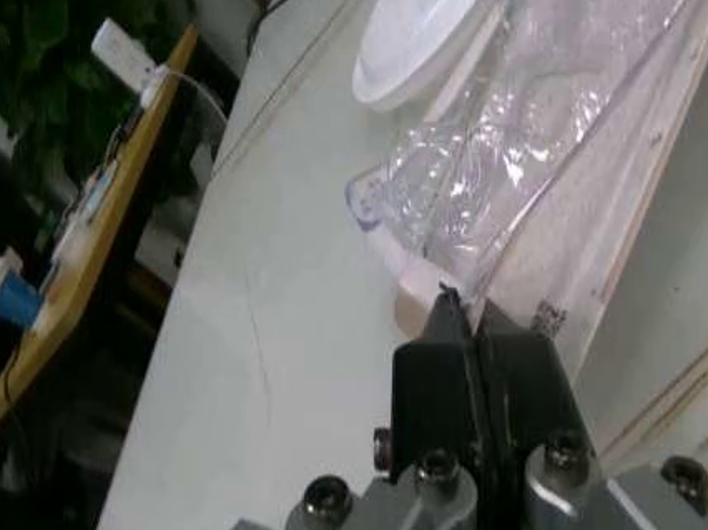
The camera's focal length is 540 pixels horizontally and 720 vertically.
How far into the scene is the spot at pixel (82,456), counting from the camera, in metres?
Approximately 1.835 m.
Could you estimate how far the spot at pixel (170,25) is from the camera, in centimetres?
Depth: 277.4 cm.
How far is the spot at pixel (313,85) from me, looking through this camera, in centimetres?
It's about 37.9 cm away.
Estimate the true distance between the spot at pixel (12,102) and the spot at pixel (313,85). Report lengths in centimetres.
That's roughly 232.6 cm.
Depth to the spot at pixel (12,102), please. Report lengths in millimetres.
Depth: 2268 mm.
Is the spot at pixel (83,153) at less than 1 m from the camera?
No.
